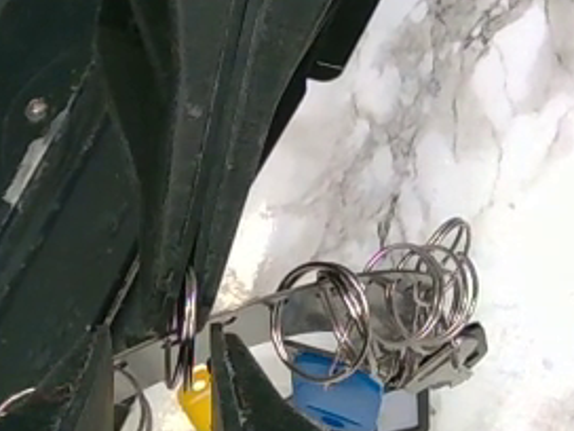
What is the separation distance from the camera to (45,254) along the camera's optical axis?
362 mm

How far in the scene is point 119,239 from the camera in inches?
14.37

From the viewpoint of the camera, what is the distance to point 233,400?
0.11 m

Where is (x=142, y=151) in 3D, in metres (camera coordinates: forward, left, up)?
(0.165, 0.029, 0.013)

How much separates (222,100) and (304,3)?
2.1 cm

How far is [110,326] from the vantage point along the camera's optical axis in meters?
0.35

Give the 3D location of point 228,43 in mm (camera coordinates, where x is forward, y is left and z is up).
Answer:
(142, 10, 29)

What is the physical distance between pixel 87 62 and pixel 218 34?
11.11 inches

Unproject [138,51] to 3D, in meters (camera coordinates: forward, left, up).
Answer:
(0.184, 0.033, 0.036)

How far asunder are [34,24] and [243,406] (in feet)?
1.17

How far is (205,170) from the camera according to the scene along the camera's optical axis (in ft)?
0.47

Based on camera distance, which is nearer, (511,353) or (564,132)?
(511,353)

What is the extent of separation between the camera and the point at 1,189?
37.6 cm

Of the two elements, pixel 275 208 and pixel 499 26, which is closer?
pixel 275 208

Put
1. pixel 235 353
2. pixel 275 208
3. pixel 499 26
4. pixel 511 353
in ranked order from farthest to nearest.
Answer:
pixel 499 26 → pixel 275 208 → pixel 511 353 → pixel 235 353

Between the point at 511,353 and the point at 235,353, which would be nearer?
the point at 235,353

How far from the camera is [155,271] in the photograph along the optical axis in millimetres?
144

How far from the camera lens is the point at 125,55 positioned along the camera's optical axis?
0.18 metres

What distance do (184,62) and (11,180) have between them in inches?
10.35

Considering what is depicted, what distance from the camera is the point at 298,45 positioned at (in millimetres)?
144

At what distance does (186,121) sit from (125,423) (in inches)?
8.57

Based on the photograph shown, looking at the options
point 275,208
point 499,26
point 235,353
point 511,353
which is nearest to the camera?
point 235,353

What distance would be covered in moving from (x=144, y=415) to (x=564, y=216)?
19.1cm
